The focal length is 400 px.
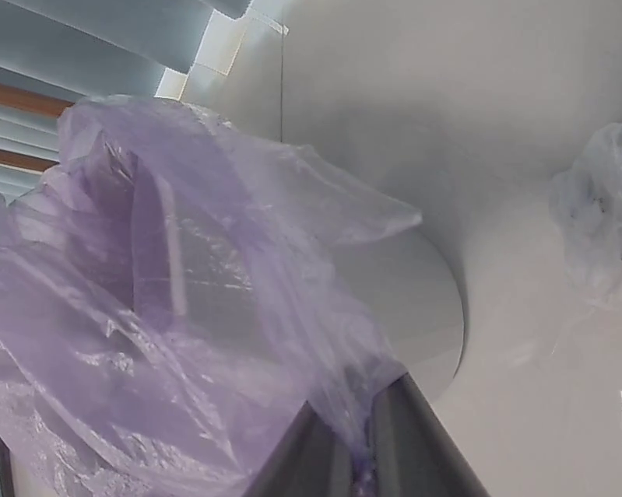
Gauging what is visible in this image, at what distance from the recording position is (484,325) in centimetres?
28.4

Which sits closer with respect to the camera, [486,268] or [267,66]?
[486,268]

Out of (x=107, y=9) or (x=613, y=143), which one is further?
(x=107, y=9)

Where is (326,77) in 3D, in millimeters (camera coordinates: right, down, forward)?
(15, -191, 426)

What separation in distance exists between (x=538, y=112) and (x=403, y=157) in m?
0.125

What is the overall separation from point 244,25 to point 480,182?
479 mm

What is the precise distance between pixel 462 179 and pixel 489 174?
2.3cm

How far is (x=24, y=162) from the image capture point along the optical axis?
70.7 cm

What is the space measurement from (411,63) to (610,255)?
0.834 feet

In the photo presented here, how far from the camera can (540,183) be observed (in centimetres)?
25.5

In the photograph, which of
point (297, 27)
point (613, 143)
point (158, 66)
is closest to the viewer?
point (613, 143)

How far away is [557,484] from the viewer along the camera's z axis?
0.764 ft

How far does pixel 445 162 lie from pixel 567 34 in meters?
0.142

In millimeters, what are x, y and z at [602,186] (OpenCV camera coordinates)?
(151, -27, 175)

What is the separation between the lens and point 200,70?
0.671 meters

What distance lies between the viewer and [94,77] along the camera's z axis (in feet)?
2.264

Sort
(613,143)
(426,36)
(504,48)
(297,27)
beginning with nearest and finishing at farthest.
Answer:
(613,143) < (504,48) < (426,36) < (297,27)

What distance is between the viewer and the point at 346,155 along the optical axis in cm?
39.7

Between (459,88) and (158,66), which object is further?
(158,66)

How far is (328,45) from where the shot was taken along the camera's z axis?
428 millimetres

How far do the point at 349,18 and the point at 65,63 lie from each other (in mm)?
564

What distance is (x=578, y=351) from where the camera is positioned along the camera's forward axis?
23.3 centimetres

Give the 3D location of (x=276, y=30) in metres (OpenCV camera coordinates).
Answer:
(-0.055, -0.299, 0.510)
